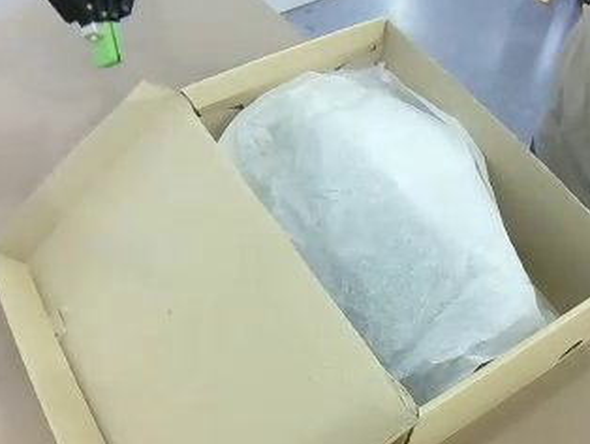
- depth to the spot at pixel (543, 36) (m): 1.970
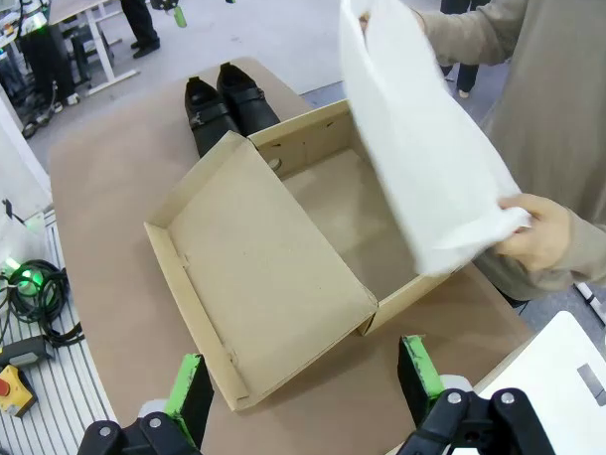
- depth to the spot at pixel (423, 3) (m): 2.725
